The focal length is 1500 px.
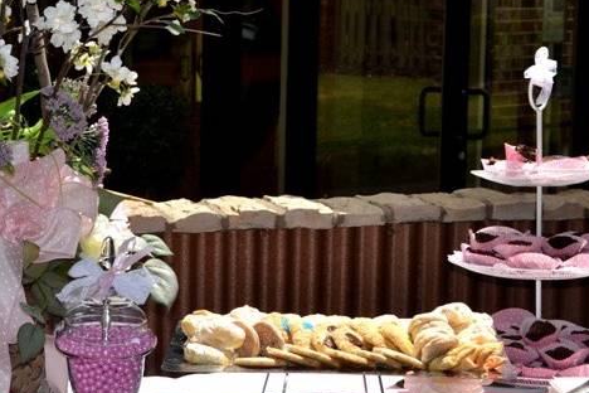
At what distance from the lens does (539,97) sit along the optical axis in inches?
134

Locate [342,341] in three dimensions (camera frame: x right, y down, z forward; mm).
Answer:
(93, 278, 2876)

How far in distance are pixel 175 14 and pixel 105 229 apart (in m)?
0.39

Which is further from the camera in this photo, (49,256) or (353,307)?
(353,307)

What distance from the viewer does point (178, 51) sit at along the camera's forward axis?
21.1ft

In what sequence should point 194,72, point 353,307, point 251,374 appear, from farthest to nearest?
point 194,72 → point 353,307 → point 251,374

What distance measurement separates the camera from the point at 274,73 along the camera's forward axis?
642 centimetres

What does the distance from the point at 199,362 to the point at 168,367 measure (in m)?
0.06

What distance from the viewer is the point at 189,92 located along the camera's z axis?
21.2 ft

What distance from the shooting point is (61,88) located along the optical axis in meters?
2.51

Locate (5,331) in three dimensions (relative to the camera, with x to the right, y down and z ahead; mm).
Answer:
(-464, 218, 2395)

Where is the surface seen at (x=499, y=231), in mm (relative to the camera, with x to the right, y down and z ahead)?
(459, 78, 3393)

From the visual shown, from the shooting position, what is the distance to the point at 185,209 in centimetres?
403

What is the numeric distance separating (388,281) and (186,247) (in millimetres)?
584

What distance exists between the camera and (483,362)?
282cm

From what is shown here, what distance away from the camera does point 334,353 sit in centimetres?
279

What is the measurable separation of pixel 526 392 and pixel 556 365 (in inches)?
6.2

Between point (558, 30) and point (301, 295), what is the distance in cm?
332

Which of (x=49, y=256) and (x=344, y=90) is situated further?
(x=344, y=90)

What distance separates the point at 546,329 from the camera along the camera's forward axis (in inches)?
122

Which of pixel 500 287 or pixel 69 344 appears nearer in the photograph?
pixel 69 344

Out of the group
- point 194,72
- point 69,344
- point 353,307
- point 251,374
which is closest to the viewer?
point 69,344

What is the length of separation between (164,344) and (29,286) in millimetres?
1536
